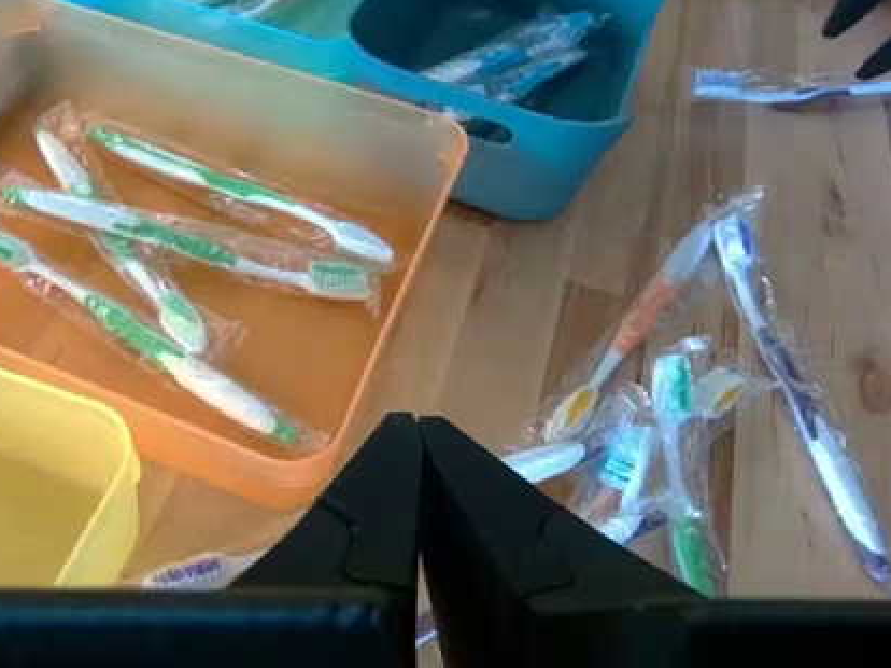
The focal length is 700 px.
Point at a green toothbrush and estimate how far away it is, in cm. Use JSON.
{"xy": [334, 279], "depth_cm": 32.9}
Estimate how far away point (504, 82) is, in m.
0.381
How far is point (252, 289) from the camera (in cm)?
33.7
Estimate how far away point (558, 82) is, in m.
0.423
